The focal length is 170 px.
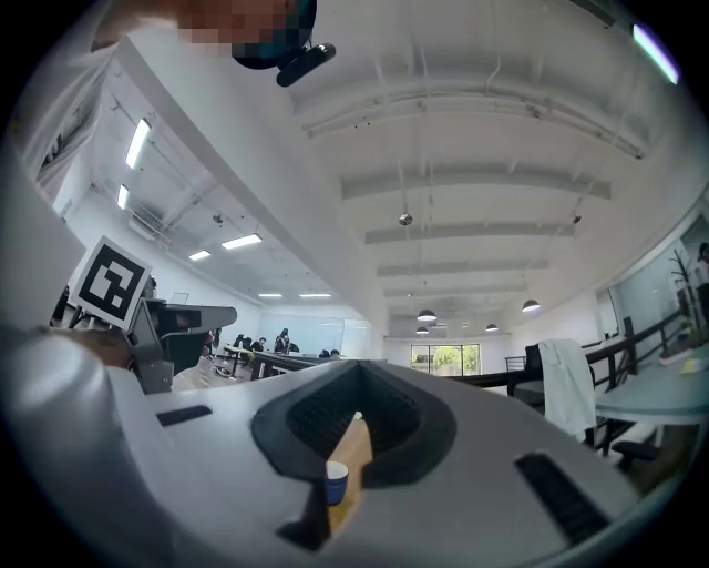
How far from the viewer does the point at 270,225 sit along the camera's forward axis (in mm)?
1552

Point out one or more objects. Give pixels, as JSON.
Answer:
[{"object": "cup", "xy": [336, 479]}]

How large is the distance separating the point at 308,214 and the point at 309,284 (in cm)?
539.8

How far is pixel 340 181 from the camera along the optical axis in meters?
2.707

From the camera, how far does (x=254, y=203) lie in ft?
4.175

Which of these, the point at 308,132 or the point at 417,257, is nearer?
the point at 308,132

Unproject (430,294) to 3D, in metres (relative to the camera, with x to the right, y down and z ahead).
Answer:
(2.777, 0.513, 6.113)

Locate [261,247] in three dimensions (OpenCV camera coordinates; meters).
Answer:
(-3.091, -1.070, 4.920)

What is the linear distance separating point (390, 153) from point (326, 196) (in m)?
1.195

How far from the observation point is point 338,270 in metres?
2.907

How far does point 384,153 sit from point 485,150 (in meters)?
1.541

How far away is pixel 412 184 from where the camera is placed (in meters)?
2.485

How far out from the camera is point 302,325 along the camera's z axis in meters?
6.664

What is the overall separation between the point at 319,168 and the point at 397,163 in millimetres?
1206

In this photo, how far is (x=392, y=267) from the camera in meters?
5.390

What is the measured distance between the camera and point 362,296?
433.1 centimetres

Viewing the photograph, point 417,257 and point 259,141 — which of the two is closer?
point 259,141

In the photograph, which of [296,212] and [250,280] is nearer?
[296,212]
